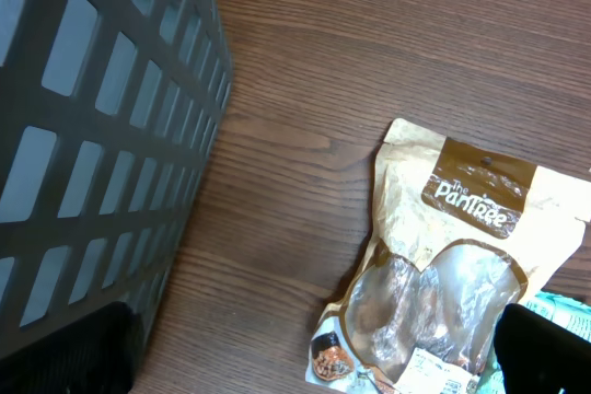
**Along the tool's pointing axis, how far past the tip is the snack pouch at <581, 317> (mm)?**
126 mm.

**How far left/right must the TCP travel to sit in line with the brown Pantree snack bag at <482, 215> (mm)?**
Right: 130 mm.

**With 390 mm more along my pointing direction, would I still be short of the brown Pantree snack bag at <482, 215>?**
No.

**How far do the fingertips need to slide left or right to match up with the snack pouch at <581, 317> (mm)?**
Right: 206 mm.

